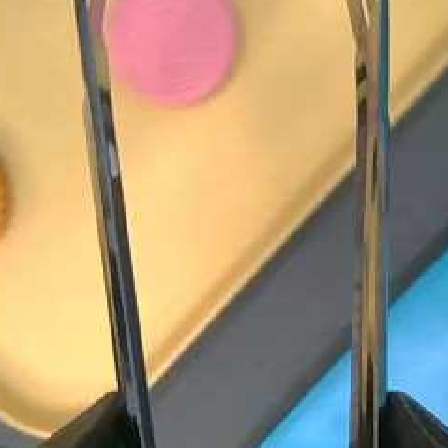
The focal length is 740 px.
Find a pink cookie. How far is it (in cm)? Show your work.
Location: (173, 34)
Opposite edges: (112, 6), (231, 65)
Span in pixels = sqrt((231 - 112)^2 + (65 - 6)^2) = 133 px
True span: about 4.5 cm
Depth = focal length * true span / span in pixels = 740 * 4.5 / 133 = 25.0 cm
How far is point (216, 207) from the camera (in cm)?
27.0
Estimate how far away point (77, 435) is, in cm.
11.5
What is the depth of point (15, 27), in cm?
25.4
